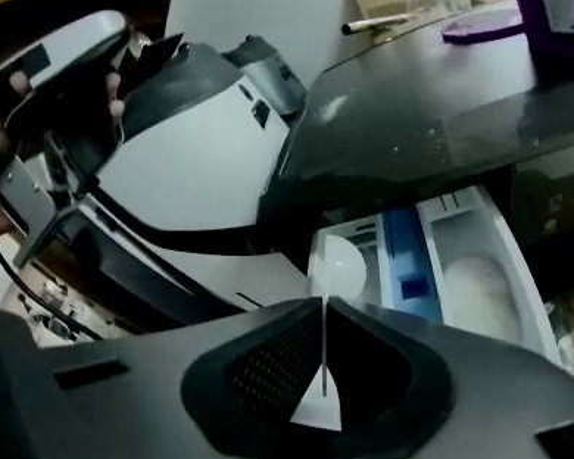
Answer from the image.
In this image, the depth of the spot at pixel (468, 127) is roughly 114 millimetres.
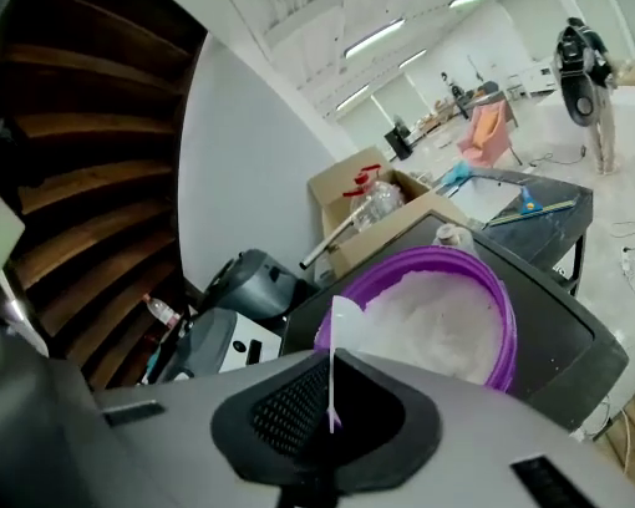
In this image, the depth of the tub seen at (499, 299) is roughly 85 millimetres.
